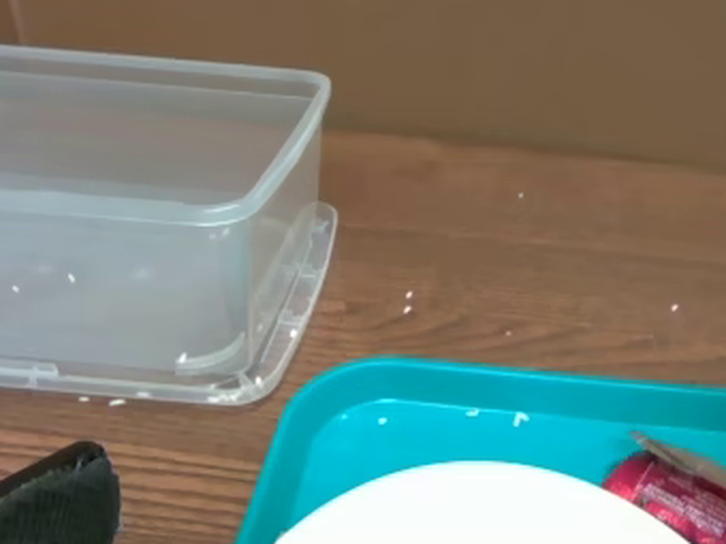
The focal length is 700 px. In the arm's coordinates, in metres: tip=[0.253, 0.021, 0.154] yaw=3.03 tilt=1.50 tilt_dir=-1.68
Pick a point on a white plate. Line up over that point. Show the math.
White plate: pixel (507, 534)
Going straight down, the gripper lands: below the picture
Gap right in the picture ≈ 0.035 m
Gap up in the picture ≈ 0.105 m
Picture right, in the arm's axes = (cos(yaw), sin(yaw)) = (cos(3.03), sin(3.03)) = (-0.994, 0.111)
Picture up, in the arm's axes = (-sin(yaw), cos(yaw)) = (-0.111, -0.994)
Move = gap right · picture right + gap up · picture up = 0.035 · (-0.994, 0.111) + 0.105 · (-0.111, -0.994) = (-0.046, -0.100) m
Goal = tip + move = (0.253, 0.021) + (-0.046, -0.100) = (0.207, -0.079) m
Distance to move = √((-0.046)² + (-0.100)²) = 0.110 m
Already lined up (within 0.02 m)? 0.110 ≥ 0.02, so no
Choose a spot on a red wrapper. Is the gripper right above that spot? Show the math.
Red wrapper: pixel (707, 513)
Going straight down, the gripper lands: below the picture
Gap right in the picture ≈ 0.117 m
Gap up in the picture ≈ 0.119 m
Picture right, in the arm's axes = (cos(yaw), sin(yaw)) = (cos(3.03), sin(3.03)) = (-0.994, 0.111)
Picture up, in the arm's axes = (-sin(yaw), cos(yaw)) = (-0.111, -0.994)
Move = gap right · picture right + gap up · picture up = 0.117 · (-0.994, 0.111) + 0.119 · (-0.111, -0.994) = (-0.130, -0.105) m
Goal = tip + move = (0.253, 0.021) + (-0.130, -0.105) = (0.123, -0.084) m
Distance to move = √((-0.130)² + (-0.105)²) = 0.167 m
Lined up (within 0.02 m)? 0.167 ≥ 0.02, so no
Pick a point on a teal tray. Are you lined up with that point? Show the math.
Teal tray: pixel (393, 414)
Going straight down, the gripper lands: below the picture
Gap right in the picture ≈ -0.013 m
Gap up in the picture ≈ 0.177 m
Picture right, in the arm's axes = (cos(yaw), sin(yaw)) = (cos(3.03), sin(3.03)) = (-0.994, 0.111)
Picture up, in the arm's axes = (-sin(yaw), cos(yaw)) = (-0.111, -0.994)
Move = gap right · picture right + gap up · picture up = -0.013 · (-0.994, 0.111) + 0.177 · (-0.111, -0.994) = (-0.007, -0.177) m
Goal = tip + move = (0.253, 0.021) + (-0.007, -0.177) = (0.246, -0.156) m
Distance to move = √((-0.007)² + (-0.177)²) = 0.177 m
Lined up (within 0.02 m)? 0.177 ≥ 0.02, so no
